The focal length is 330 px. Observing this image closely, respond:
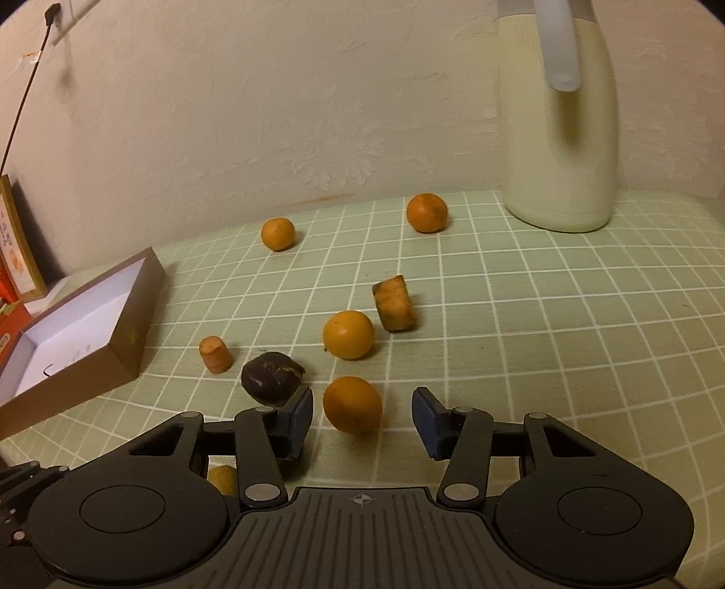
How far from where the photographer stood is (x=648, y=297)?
0.20 m

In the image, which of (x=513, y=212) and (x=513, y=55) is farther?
(x=513, y=212)

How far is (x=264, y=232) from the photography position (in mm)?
366

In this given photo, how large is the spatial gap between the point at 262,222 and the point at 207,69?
0.24 meters

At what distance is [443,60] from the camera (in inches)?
12.16

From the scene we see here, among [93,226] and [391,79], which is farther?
[93,226]

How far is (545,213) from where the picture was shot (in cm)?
28.8

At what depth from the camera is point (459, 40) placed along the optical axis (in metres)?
0.29

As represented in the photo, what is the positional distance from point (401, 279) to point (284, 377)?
0.10m

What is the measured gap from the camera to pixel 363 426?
180 millimetres

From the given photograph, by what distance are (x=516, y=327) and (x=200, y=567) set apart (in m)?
0.23

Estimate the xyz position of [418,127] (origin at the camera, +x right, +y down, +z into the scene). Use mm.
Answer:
(72, -229, 373)

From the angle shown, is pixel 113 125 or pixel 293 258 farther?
pixel 113 125

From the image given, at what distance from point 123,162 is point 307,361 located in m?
0.52

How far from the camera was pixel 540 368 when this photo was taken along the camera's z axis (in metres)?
0.19

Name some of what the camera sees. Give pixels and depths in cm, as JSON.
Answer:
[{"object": "round smooth orange kumquat", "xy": [352, 404], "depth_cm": 17.9}]

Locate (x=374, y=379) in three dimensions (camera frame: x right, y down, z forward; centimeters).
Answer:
(0.9, 4.3, 21.7)

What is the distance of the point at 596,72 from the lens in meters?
0.18
